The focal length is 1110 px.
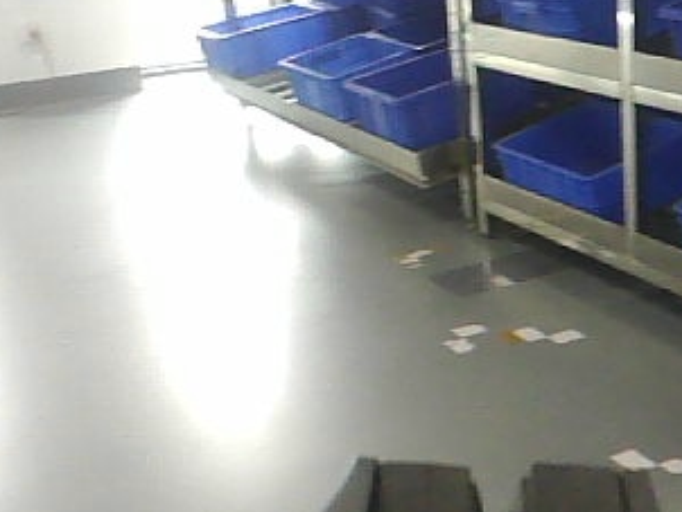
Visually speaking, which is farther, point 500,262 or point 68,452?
point 500,262

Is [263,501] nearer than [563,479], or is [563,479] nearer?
[563,479]

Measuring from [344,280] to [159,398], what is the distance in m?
0.58

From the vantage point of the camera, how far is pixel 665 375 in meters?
2.05

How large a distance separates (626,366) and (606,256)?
1.054ft

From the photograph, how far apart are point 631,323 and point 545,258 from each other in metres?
0.36

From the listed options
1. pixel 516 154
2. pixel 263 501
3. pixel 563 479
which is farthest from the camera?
pixel 516 154

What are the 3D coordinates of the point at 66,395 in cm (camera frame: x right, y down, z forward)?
(-53.0, 27.5, 225.1)

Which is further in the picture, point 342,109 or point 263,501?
point 342,109

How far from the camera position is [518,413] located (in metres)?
1.99

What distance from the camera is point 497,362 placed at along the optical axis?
2.18m

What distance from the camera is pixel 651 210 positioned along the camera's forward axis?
229.6cm

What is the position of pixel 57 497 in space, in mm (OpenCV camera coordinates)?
(-469, 406, 1925)

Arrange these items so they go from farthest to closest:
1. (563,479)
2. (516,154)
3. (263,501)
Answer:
1. (516,154)
2. (263,501)
3. (563,479)

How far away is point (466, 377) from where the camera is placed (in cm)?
213.4

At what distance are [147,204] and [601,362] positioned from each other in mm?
1551

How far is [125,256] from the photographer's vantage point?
9.445 ft

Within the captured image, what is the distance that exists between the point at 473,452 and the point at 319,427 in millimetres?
293

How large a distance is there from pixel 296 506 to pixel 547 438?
450mm

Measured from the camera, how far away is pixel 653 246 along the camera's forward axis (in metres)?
2.21

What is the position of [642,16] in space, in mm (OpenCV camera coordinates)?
(594, -473, 2170)

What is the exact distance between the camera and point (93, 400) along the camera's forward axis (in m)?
2.23

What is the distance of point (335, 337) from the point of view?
92.33 inches
